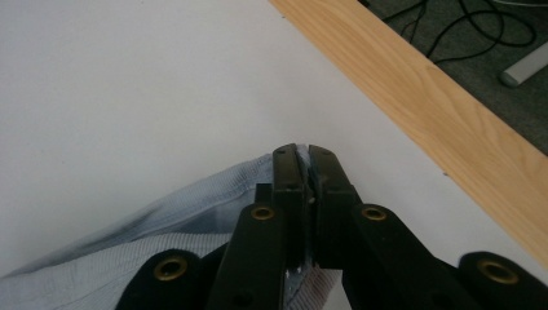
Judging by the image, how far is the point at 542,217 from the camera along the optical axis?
8.65 inches

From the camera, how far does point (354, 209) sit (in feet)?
0.244

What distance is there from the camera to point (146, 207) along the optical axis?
193mm

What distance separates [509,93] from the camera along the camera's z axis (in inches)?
40.93

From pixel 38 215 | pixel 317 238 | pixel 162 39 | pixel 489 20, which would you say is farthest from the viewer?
pixel 489 20

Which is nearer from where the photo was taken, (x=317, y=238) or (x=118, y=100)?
(x=317, y=238)

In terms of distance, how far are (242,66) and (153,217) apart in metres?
0.143

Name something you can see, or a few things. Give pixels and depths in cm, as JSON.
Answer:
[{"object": "wooden strip", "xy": [419, 91], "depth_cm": 26.6}]

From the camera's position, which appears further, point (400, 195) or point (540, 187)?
point (540, 187)

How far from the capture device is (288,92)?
9.33 inches

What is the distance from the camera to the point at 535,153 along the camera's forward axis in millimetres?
243

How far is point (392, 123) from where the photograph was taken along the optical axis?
0.744 feet

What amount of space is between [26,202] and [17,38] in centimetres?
16.1

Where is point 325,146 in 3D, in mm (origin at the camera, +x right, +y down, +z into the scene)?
(40, -6, 217)

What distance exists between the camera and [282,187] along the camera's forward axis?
83mm

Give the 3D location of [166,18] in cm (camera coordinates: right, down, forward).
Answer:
(-10.3, -13.0, 26.7)

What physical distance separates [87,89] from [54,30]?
8.0 centimetres

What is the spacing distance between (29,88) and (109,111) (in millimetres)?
73
